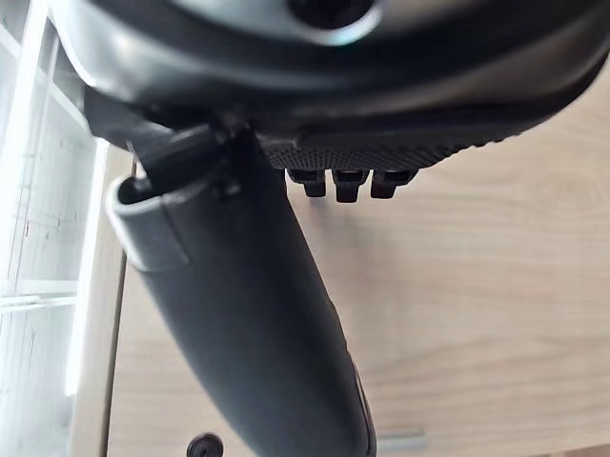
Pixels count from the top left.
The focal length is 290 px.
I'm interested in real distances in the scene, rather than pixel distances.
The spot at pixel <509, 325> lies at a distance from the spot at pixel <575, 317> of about 6.0 cm.
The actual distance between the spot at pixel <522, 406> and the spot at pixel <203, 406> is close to 21.3 cm.
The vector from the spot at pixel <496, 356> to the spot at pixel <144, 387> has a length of 22.6 cm.
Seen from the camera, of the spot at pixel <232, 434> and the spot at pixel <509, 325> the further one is the spot at pixel <509, 325>.
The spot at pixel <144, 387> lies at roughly 15.8 cm from the camera.
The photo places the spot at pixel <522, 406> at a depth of 20.0 cm.
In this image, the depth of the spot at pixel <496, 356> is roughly 20.2 cm.
